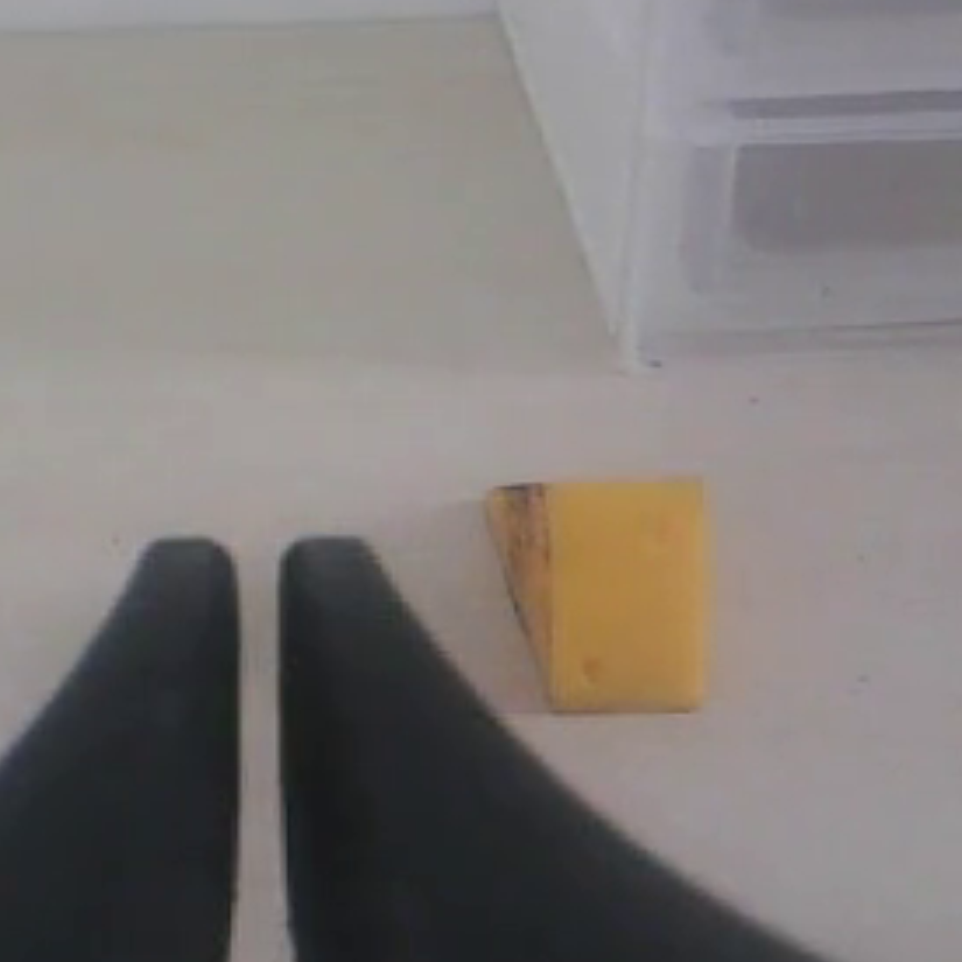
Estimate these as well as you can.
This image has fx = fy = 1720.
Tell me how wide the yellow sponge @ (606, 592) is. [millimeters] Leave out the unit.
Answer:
44
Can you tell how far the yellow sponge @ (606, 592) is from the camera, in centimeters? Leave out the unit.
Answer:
35.9
